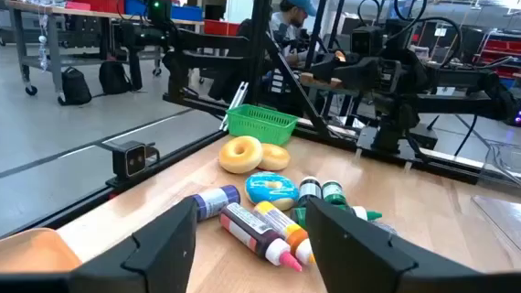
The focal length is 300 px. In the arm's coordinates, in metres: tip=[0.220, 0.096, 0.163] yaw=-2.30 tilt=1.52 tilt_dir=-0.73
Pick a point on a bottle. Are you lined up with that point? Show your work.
Bottle: pixel (249, 230)
Where the gripper would land, going straight down: below the image
Error right in the image ≈ 0.034 m
Error up in the image ≈ 0.196 m
Image right, in the arm's axes = (cos(yaw), sin(yaw)) = (cos(-2.30), sin(-2.30)) = (-0.666, -0.746)
Image up, in the arm's axes = (-sin(yaw), cos(yaw)) = (0.746, -0.666)
Move = error right * image right + error up * image up = 0.034 * (-0.666, -0.746) + 0.196 * (0.746, -0.666) = (0.124, -0.156) m
New position = tip + move = (0.220, 0.096) + (0.124, -0.156) = (0.344, -0.060) m
Distance to move = sqrt(0.124^2 + (-0.156)^2) = 0.199 m
Lined up (within 0.02 m)? 0.199 >= 0.02, so no
